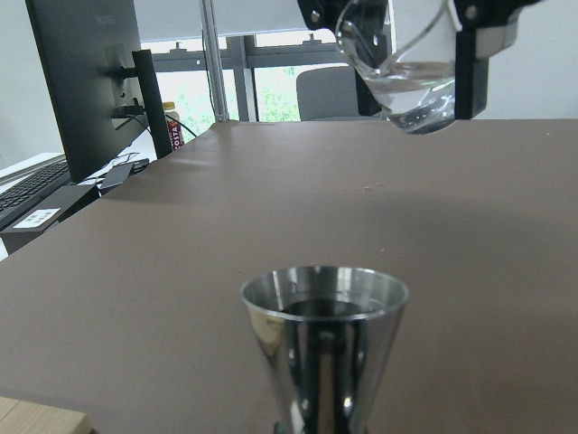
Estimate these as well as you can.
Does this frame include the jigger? yes
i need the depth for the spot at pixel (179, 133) I'd say 1191 millimeters.
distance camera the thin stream This photo doesn't show any thin stream.
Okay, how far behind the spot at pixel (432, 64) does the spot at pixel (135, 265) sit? by 334 millimeters
